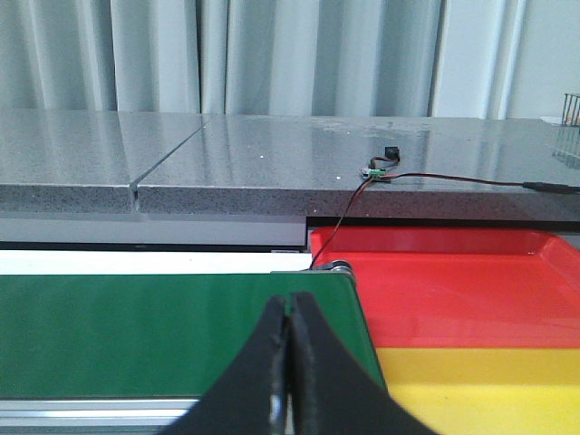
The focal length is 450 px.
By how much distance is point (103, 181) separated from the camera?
0.587 meters

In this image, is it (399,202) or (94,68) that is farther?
(94,68)

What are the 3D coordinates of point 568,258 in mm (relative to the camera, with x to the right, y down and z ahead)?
(338, 62, 540)

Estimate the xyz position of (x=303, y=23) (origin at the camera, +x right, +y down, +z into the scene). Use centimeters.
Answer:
(4.0, -46.6, 113.6)

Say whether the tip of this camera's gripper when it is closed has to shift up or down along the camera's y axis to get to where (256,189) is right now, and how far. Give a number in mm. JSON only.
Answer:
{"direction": "up", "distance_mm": 54}

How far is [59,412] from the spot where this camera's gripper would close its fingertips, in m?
0.227

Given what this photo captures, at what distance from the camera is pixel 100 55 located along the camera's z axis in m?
1.150

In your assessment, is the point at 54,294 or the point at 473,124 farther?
the point at 473,124

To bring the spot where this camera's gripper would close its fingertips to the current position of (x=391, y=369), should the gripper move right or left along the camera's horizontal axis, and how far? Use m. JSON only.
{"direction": "right", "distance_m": 0.084}

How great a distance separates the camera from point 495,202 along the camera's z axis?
567 millimetres

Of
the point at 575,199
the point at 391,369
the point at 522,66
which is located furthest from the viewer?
the point at 522,66

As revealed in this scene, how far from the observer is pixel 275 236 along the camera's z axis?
60.9 centimetres

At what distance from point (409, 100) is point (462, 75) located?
0.460ft

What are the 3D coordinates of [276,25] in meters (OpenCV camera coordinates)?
(-0.027, -0.468, 1.160)

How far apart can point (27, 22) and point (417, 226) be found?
1107 mm

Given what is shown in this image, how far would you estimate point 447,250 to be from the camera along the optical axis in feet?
1.963

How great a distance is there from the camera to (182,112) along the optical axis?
1134 millimetres

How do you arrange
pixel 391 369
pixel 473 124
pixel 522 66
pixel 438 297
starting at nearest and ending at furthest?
pixel 391 369 < pixel 438 297 < pixel 473 124 < pixel 522 66

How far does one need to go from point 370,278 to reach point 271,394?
48.1 centimetres

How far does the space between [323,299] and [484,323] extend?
0.192 meters

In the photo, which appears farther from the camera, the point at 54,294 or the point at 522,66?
the point at 522,66

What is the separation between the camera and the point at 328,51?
1176mm

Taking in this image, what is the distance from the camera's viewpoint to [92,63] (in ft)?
3.773

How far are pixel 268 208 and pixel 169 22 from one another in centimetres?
75.2

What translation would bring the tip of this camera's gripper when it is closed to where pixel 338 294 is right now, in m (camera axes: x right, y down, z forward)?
(0.040, 0.043, 0.262)

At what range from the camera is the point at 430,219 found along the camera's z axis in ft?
1.945

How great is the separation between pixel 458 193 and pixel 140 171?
42.8cm
